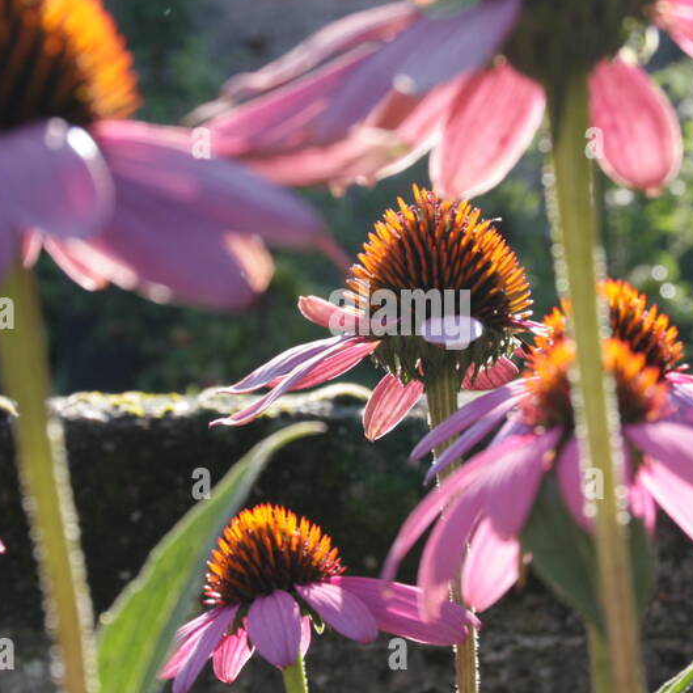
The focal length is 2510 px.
How far into the scene is the green stem @ (603, 464), counting from the camera?
[1] 30 cm
[2] 20 cm
[3] 14 cm
[4] 9 cm
Answer: [1]
What's the distance to the green leaf @ (167, 599) from the camera position?
[1] 31 cm
[2] 47 cm
[3] 20 cm
[4] 13 cm
Answer: [1]
Where along the depth axis is the drooping pink petal @ (205, 184), counting from the camera?
[1] 50 cm
[2] 28 cm
Answer: [2]
